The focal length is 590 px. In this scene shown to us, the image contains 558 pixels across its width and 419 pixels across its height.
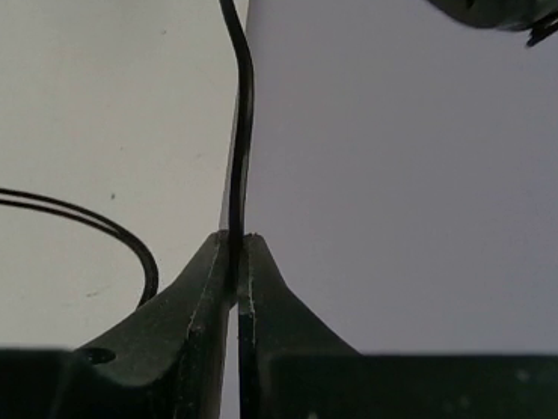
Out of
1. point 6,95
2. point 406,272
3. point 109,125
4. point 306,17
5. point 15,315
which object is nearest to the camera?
point 6,95

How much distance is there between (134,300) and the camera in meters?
0.729

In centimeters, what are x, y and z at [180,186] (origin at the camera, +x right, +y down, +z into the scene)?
(-12.9, -3.1, 76.9)

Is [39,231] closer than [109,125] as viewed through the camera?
Yes

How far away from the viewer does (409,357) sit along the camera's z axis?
0.036m

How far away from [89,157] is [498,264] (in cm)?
47.5

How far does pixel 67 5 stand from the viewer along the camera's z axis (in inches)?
22.53

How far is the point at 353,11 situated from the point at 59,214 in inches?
17.94

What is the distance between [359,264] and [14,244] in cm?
41.5

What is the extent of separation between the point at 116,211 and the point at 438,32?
17.49 inches

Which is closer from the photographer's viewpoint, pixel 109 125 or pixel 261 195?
pixel 109 125

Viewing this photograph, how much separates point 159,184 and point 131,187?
0.158 feet

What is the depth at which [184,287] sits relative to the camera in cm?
10.3

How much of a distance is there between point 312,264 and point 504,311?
24.5cm

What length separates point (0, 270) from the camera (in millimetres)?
557

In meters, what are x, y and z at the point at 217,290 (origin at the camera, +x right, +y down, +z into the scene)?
(-0.011, 0.014, 0.102)

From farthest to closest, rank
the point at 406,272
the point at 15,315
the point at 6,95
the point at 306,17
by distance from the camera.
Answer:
the point at 306,17 > the point at 406,272 > the point at 15,315 > the point at 6,95

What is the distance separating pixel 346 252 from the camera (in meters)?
0.778

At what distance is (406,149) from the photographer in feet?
2.427

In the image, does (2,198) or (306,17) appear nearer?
(2,198)

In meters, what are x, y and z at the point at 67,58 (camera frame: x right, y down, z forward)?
(-0.215, -0.153, 0.583)

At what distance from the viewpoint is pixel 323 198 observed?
79.4 cm

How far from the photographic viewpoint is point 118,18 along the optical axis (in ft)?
2.071
